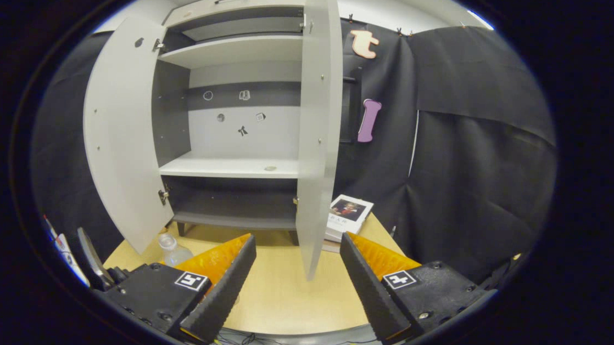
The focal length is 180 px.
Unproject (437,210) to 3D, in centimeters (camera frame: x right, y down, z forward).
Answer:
(35.9, 11.9, 36.8)

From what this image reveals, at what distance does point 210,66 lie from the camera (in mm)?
215

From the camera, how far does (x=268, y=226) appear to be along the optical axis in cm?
24.7

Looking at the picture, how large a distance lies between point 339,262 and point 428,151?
375mm

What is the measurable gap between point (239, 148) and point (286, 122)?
3.78 inches

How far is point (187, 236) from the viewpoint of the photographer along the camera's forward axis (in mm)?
248

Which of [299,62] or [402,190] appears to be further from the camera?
[402,190]

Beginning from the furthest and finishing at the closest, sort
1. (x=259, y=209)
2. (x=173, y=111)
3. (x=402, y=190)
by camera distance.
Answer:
1. (x=402, y=190)
2. (x=259, y=209)
3. (x=173, y=111)

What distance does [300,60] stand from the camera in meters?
0.233

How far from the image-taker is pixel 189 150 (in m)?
0.261

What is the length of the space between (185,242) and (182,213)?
0.075m

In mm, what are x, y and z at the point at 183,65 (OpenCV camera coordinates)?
(-195, -198, 178)

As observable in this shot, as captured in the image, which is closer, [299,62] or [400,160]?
[299,62]

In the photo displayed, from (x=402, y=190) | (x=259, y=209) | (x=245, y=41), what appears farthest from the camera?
(x=402, y=190)

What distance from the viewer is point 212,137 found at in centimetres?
27.1

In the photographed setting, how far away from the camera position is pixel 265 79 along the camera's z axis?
0.246 m

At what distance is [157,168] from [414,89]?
1.886 feet

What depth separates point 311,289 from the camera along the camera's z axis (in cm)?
19.4

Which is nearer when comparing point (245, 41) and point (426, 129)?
point (245, 41)

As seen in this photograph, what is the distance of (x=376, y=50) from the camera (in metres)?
0.317

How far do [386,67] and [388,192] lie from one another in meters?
0.401

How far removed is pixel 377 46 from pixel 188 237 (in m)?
0.647

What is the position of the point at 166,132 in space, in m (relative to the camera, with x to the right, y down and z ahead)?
(-0.199, -0.065, 0.185)
